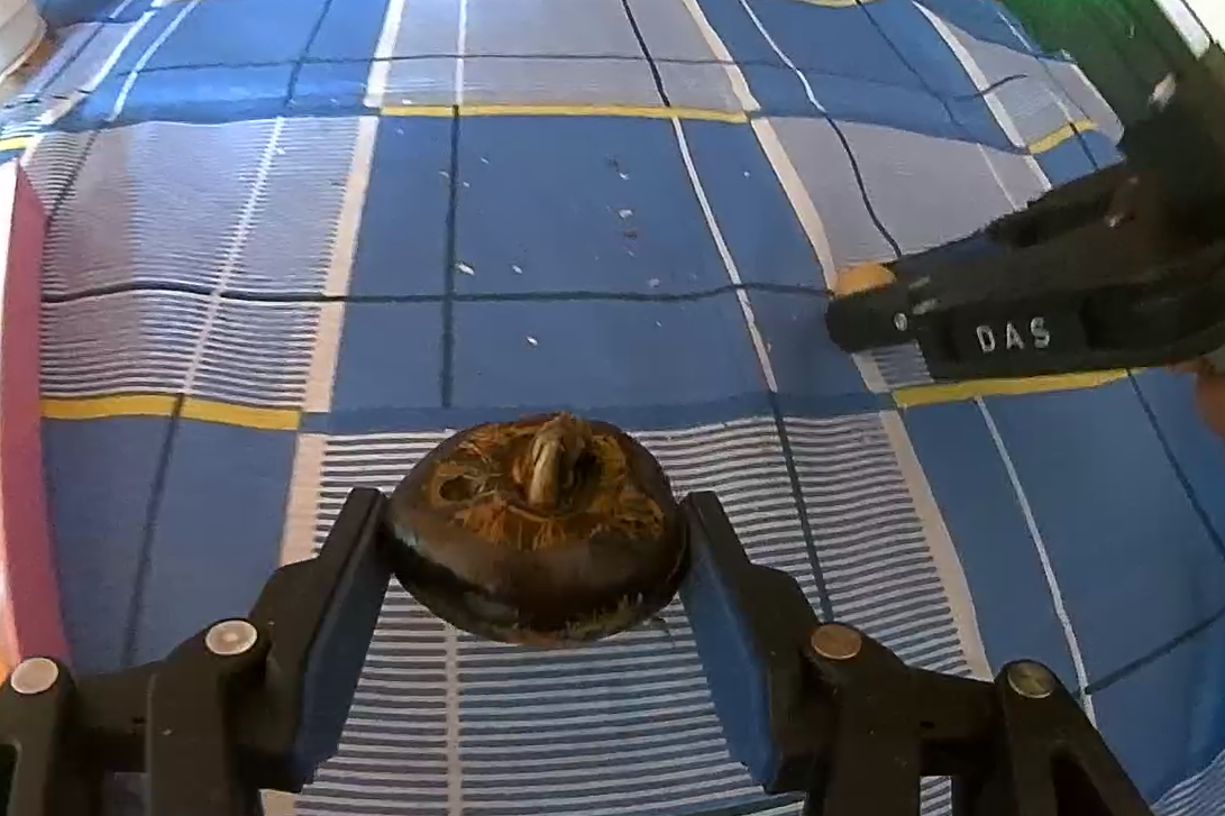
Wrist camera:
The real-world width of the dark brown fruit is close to 2 inches.
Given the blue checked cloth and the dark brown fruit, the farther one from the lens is the blue checked cloth.
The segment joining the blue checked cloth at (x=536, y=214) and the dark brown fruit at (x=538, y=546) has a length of 7 inches.
